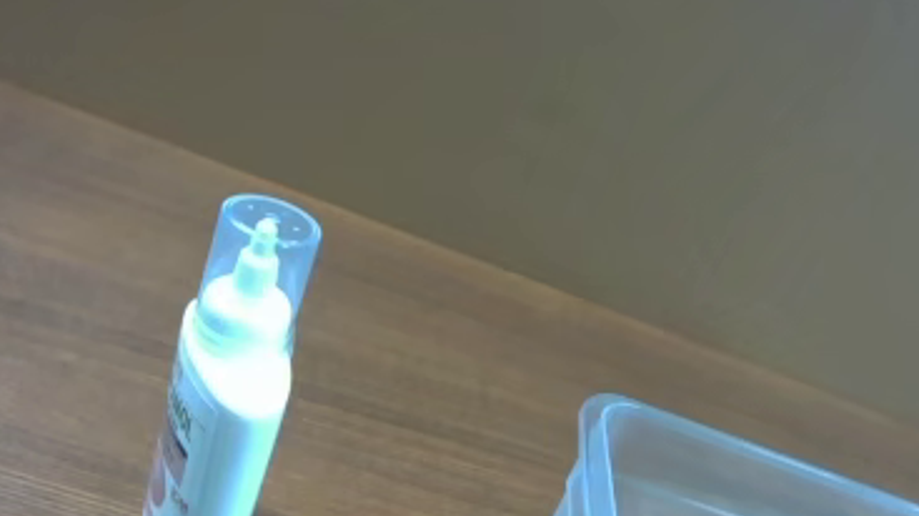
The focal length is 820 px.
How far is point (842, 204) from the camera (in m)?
0.594
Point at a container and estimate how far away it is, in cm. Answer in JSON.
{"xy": [694, 512], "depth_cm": 34.2}
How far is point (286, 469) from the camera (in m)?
0.358
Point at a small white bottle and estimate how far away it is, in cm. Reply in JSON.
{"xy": [234, 356], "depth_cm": 24.2}
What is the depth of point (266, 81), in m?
0.556
